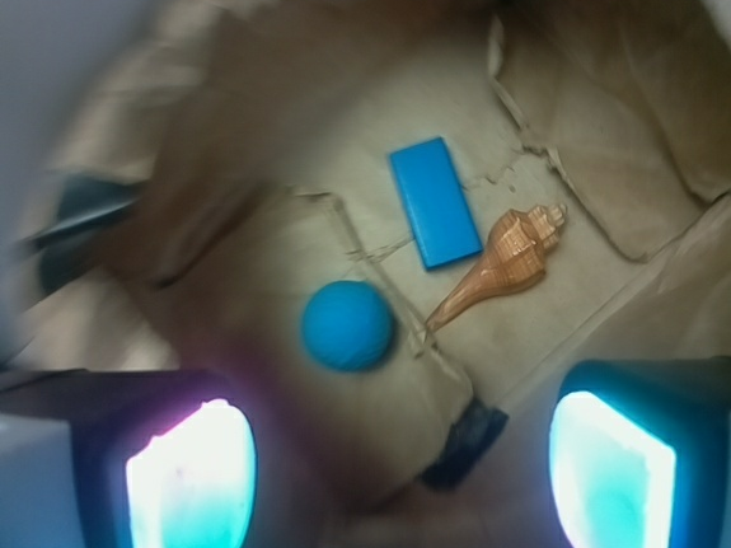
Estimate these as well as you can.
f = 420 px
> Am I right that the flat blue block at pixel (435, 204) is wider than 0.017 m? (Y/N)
Y.
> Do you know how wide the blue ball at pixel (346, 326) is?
4.5 cm.
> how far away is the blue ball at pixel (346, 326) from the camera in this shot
18.9 cm.
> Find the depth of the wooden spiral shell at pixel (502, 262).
19.2 cm.
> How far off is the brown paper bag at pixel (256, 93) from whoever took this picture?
19.4 cm.
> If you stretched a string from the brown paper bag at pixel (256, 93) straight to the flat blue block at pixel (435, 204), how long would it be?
10.0 cm.
